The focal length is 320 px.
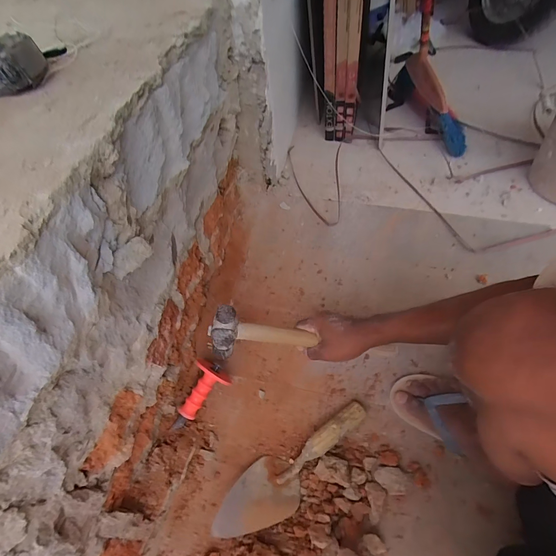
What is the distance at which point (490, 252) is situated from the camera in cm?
70.3

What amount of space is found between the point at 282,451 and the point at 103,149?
20.72 inches

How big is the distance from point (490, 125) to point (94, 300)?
1445 millimetres

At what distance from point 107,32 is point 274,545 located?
75.7 cm

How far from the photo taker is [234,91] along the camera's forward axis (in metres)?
0.602

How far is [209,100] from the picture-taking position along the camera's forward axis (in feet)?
1.657

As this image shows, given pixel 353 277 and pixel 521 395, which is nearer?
pixel 521 395

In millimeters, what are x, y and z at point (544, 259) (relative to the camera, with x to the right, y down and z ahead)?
(569, -40, 675)

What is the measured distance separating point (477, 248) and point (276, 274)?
0.456 metres

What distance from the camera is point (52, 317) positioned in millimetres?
284

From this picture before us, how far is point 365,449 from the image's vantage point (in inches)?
21.54

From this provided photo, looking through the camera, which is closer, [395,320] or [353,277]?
[395,320]

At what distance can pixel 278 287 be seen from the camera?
697 millimetres

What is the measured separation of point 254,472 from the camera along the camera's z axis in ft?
1.742

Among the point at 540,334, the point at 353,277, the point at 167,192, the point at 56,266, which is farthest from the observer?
the point at 353,277

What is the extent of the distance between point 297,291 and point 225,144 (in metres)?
0.340

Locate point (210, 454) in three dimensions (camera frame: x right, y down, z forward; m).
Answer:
(-0.119, 0.312, 0.561)

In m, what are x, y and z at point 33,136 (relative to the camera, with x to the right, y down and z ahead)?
(-0.233, -0.135, 0.301)

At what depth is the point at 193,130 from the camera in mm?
475

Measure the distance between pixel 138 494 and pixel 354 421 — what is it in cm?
36.9

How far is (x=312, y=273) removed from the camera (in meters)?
0.712

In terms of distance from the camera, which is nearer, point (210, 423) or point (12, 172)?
point (12, 172)

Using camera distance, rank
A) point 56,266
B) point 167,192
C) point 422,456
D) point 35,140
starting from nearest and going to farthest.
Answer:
point 56,266
point 35,140
point 167,192
point 422,456
